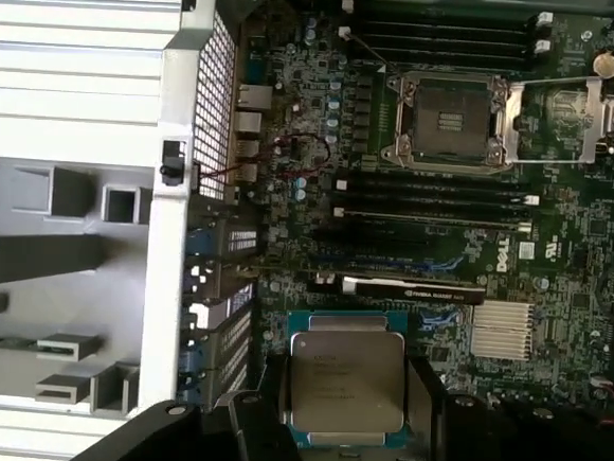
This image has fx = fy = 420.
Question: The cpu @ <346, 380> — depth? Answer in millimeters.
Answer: 155 mm

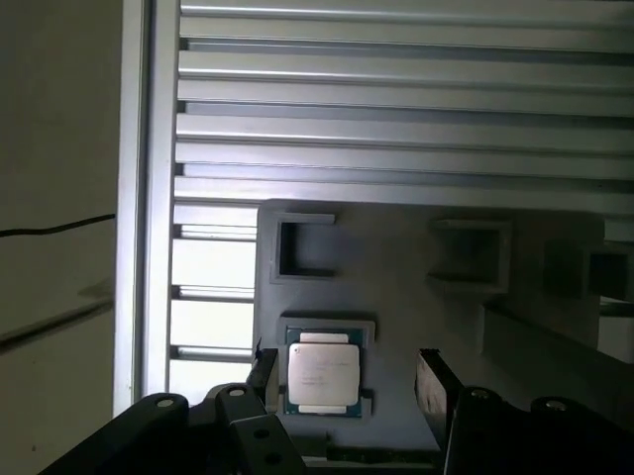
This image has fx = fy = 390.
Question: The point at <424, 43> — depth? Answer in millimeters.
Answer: 246 mm

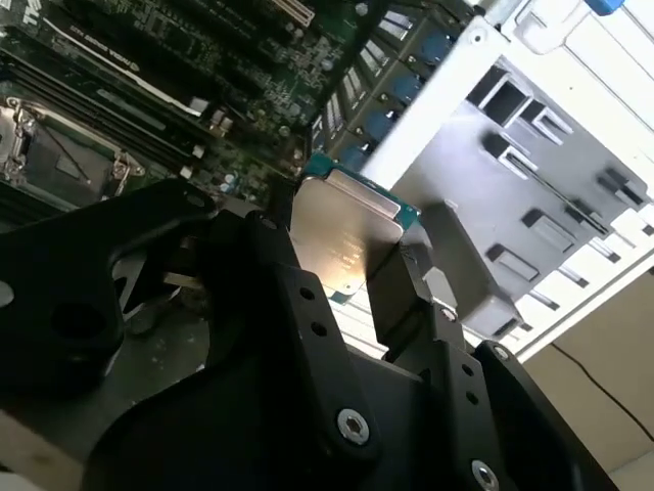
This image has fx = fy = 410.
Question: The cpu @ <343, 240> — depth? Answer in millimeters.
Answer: 146 mm

